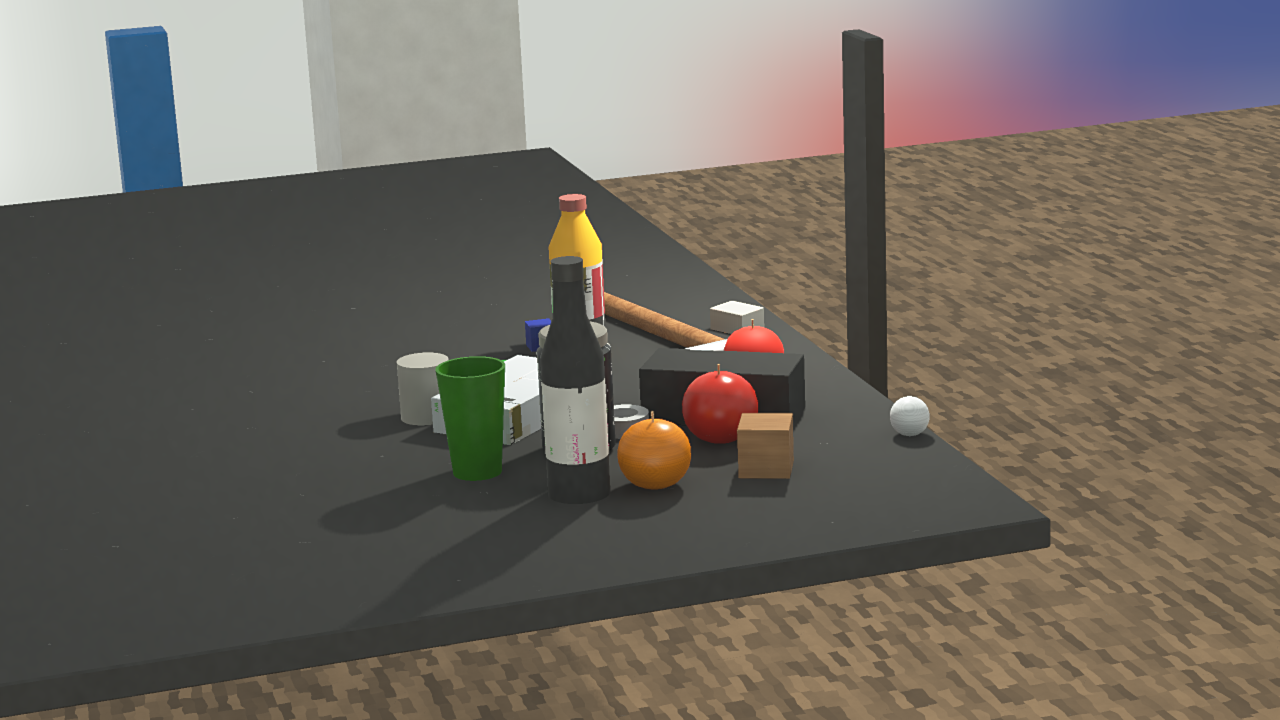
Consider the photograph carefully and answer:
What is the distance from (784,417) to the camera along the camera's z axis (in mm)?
2292

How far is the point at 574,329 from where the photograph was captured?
2.191 metres

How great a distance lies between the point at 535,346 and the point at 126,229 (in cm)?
91.2

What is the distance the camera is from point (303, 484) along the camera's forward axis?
2.315 meters

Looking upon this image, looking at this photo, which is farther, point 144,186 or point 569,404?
point 144,186

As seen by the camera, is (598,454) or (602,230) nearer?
(598,454)

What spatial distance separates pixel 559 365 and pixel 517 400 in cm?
23.1

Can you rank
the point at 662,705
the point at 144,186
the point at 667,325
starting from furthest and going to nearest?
the point at 144,186
the point at 662,705
the point at 667,325

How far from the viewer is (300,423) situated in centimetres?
249.6

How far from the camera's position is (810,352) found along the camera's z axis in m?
2.658

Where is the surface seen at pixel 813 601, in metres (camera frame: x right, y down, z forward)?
(0.297, 0.414, 4.034)

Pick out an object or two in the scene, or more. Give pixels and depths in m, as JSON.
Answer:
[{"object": "cube", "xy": [765, 445], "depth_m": 2.264}, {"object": "cylinder", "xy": [418, 386], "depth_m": 2.460}]

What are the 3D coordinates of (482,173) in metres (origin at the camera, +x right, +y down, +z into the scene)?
(-0.241, -0.286, 3.606)

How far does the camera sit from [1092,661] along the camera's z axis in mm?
3757

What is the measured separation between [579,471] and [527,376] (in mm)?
289

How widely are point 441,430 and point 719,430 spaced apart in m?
0.301

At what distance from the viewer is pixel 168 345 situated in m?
2.795

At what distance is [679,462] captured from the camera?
87.95 inches
